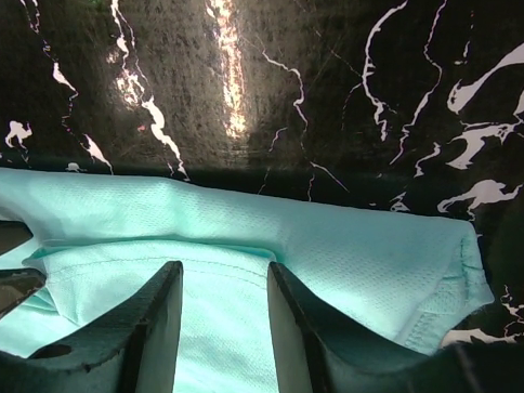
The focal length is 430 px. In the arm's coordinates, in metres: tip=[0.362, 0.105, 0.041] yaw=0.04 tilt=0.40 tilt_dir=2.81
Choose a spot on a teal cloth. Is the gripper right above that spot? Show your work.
Teal cloth: at (401, 272)
Where the gripper would land: (242, 232)
Error right in the image ≈ 0.058 m
Error up in the image ≈ 0.004 m
Image right, in the arm's axes = (cos(yaw), sin(yaw)) = (cos(0.04), sin(0.04)) = (0.999, 0.040)
Image up, in the arm's axes = (-sin(yaw), cos(yaw)) = (-0.040, 0.999)
Move = error right * image right + error up * image up = 0.058 * (0.999, 0.040) + 0.004 * (-0.040, 0.999) = (0.058, 0.006) m
Goal = tip + move = (0.362, 0.105) + (0.058, 0.006) = (0.420, 0.111) m
Distance to move = sqrt(0.058^2 + 0.006^2) = 0.058 m
Lined up (within 0.02 m)? 0.058 >= 0.02, so no
